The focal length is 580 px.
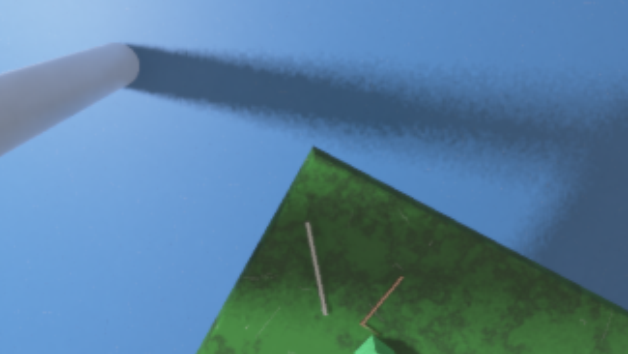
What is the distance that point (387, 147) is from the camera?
4.191 feet

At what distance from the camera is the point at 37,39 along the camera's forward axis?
3.891 ft

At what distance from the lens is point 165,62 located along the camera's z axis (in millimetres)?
1207

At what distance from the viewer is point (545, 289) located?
0.495 meters

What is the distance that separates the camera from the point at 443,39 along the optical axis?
1.209 m

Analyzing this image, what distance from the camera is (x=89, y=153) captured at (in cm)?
126.1

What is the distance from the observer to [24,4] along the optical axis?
116.5 cm
